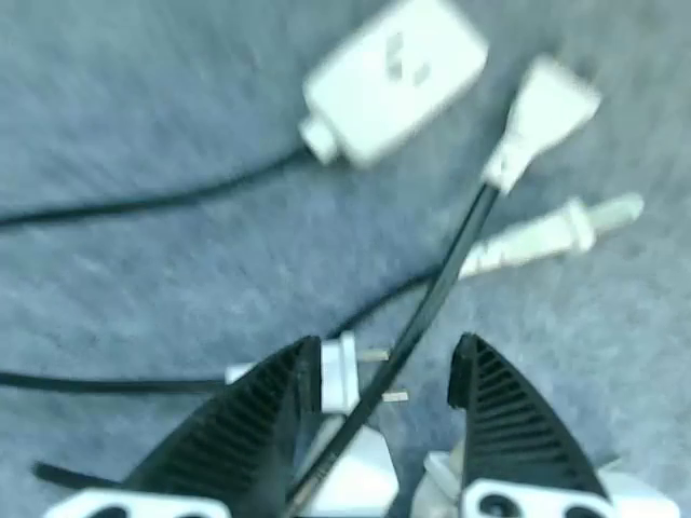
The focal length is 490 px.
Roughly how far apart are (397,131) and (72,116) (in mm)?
110

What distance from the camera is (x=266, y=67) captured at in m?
0.16

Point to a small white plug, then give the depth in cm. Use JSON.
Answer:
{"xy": [343, 373], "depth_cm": 15.1}

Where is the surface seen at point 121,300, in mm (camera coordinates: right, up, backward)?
(-80, -14, -164)

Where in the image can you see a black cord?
(432, 297)

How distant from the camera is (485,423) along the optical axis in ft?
0.31

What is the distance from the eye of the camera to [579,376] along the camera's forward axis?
159 millimetres

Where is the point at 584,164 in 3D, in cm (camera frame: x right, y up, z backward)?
(7.4, 3.1, -16.0)

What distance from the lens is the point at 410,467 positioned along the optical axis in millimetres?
161

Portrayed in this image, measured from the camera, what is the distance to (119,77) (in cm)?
16.5

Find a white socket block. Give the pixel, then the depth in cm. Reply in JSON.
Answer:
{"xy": [394, 76], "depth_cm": 14.4}

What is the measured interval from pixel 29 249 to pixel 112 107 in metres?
0.06

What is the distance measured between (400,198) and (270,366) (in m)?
0.07

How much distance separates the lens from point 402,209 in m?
0.16

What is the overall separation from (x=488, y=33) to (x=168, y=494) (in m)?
0.16

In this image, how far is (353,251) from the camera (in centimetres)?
16.2

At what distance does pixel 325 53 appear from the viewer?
0.16 metres
